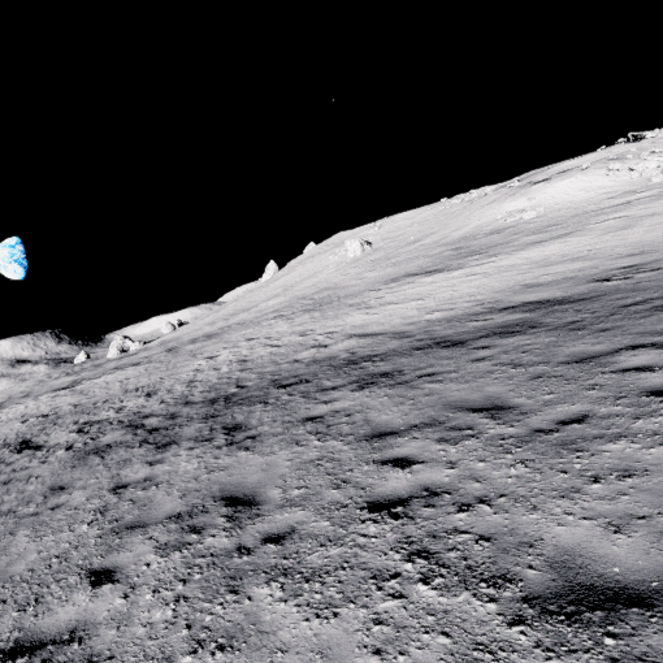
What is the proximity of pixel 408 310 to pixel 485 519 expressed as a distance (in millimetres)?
16388

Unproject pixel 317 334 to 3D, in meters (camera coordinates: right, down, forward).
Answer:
(-0.75, 0.25, 21.03)

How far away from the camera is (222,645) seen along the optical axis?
10.8ft

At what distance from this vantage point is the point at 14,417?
2551 cm

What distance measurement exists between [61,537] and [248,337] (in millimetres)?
22118

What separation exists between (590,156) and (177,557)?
55150 mm

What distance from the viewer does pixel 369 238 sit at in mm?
60214

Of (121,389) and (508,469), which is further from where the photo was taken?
(121,389)

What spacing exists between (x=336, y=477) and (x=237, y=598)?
7.44 ft

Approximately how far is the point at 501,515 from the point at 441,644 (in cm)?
158

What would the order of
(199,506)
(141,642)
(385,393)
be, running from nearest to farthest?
(141,642)
(199,506)
(385,393)

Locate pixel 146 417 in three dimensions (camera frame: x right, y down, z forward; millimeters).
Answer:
(-6528, 3071, 13971)

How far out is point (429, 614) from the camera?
10.3ft

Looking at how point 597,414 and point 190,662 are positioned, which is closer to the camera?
point 190,662

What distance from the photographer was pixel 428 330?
14.8 metres

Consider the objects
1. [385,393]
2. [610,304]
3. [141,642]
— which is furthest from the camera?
[610,304]

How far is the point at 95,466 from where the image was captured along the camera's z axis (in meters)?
9.79

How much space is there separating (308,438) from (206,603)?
3.94 meters

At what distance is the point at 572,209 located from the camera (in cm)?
3272

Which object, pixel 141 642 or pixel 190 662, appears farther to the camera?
pixel 141 642

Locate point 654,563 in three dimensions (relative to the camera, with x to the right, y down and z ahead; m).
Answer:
(2.38, 1.73, 3.14)

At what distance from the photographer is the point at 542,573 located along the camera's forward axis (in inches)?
129

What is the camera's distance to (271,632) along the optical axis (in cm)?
331
